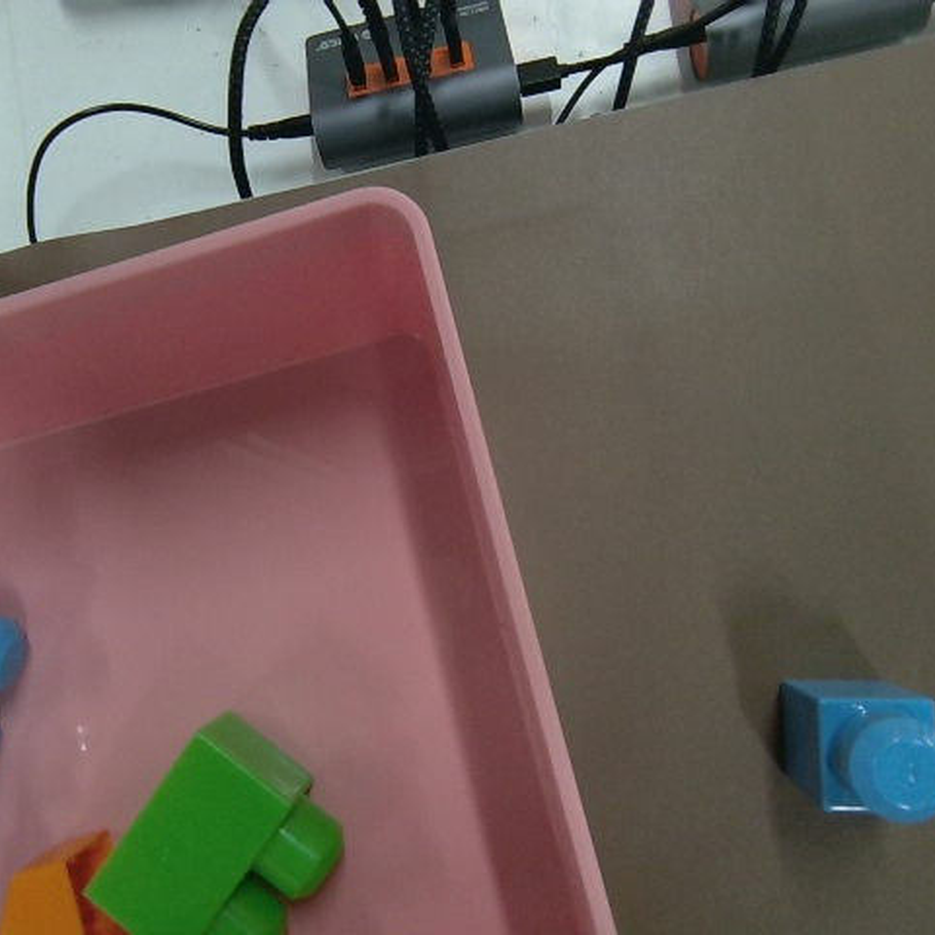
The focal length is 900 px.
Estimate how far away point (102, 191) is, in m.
0.46
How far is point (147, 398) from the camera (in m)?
0.32
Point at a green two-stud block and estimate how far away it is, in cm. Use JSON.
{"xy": [228, 826], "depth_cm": 27.4}
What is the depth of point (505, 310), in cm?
31.2
